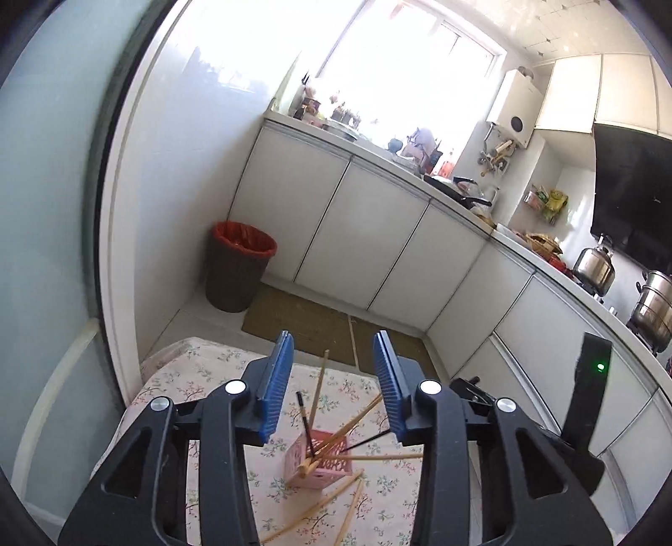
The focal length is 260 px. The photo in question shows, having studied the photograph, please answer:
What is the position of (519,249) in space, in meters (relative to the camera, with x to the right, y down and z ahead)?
(0.806, -0.110, 0.931)

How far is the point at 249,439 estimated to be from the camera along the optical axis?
6.4 centimetres

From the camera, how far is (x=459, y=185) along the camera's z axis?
1.316 m

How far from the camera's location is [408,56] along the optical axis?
1288 millimetres

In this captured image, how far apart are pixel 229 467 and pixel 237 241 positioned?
1.090 metres

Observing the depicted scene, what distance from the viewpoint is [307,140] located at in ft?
3.133

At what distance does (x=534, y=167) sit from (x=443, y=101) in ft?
2.574

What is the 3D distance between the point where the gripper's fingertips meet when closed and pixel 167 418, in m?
0.090

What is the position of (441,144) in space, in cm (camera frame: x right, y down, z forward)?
(74.2, -91.8, 155.2)

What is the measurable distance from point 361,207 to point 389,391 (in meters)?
1.067

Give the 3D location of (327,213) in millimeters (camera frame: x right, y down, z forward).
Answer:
(-36, -265, 1103)

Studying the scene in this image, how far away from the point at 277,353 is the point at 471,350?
3.872 feet

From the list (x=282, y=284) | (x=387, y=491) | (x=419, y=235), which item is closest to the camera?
(x=387, y=491)

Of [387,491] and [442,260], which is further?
[442,260]

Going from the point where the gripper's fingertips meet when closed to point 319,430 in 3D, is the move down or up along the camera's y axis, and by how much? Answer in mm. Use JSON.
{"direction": "down", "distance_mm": 200}

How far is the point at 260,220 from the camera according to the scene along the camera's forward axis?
3.623 feet

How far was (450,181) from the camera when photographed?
1303 mm

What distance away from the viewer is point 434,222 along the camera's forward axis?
1.135m

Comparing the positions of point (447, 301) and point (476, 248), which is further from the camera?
point (447, 301)

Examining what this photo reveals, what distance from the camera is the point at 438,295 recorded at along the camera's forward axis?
1.318 metres

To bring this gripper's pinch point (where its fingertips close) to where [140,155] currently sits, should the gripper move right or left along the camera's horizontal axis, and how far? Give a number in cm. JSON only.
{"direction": "left", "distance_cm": 19.8}

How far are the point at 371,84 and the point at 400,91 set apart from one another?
20.3 centimetres

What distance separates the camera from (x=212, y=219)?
88.2 cm

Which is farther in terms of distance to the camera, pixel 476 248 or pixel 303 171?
pixel 476 248

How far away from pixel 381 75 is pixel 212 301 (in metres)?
1.720

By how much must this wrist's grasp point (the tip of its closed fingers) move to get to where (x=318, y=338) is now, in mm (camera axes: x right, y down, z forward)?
(-75, 245, 980)

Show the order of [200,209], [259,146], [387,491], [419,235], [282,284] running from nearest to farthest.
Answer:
[387,491] → [200,209] → [259,146] → [419,235] → [282,284]
